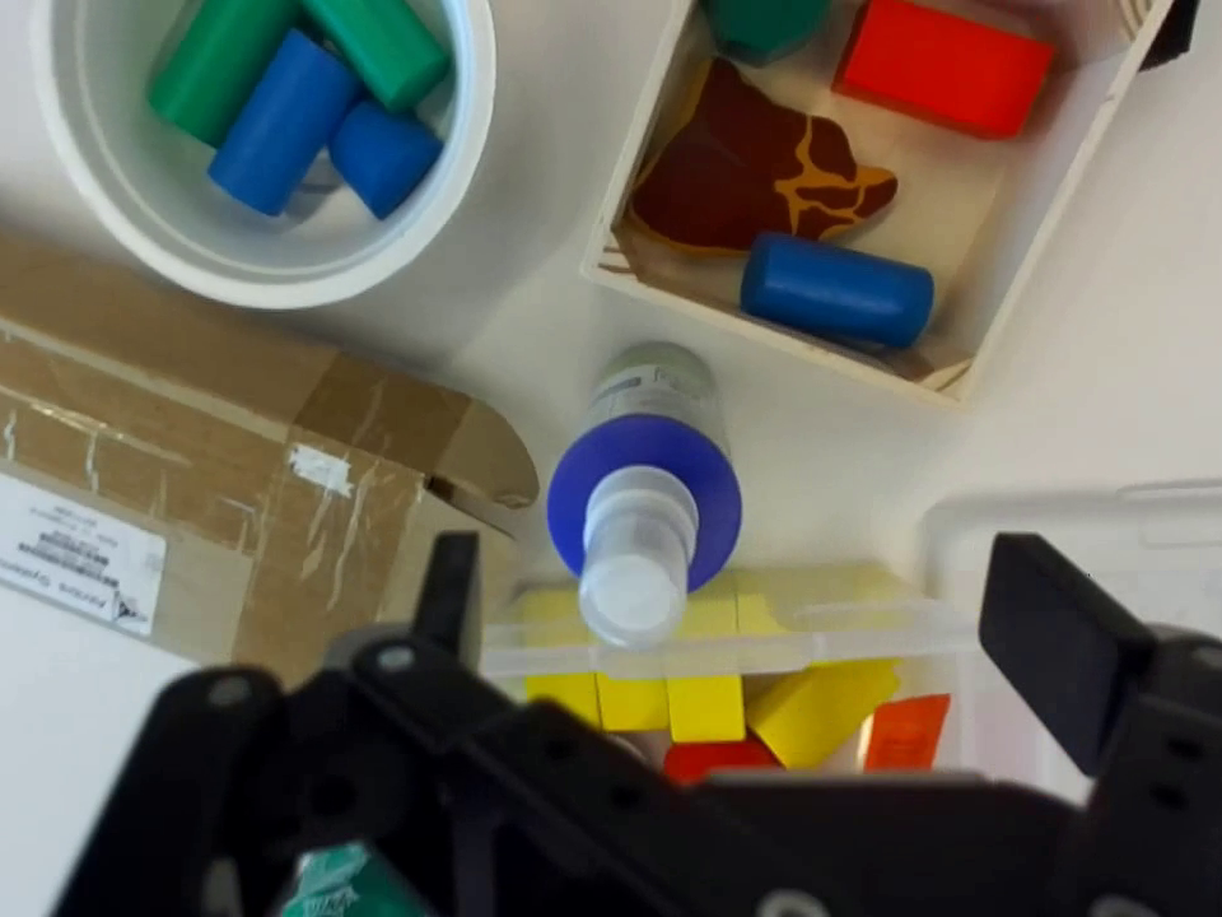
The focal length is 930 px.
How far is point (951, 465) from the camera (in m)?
0.370
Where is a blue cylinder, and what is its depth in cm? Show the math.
Position in the image: (828, 291)
Edge pixels: (746, 271), (929, 316)
Size in pixels = sqrt((929 - 746)^2 + (316 - 271)^2) = 188 px
Actual size ≈ 6.5 cm
Distance from the camera = focal length * actual size / size in pixels = 930 * 6.5 / 188 = 32.2 cm
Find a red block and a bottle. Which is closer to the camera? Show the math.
Red block: pixel (940, 68), depth ≈ 30.2 cm
Bottle: pixel (646, 488), depth ≈ 24.0 cm
Compare the depths: 24.0 < 30.2
Closer to the camera: bottle
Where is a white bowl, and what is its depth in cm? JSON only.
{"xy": [312, 256], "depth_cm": 33.9}
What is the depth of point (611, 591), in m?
0.216
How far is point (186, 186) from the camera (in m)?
0.342
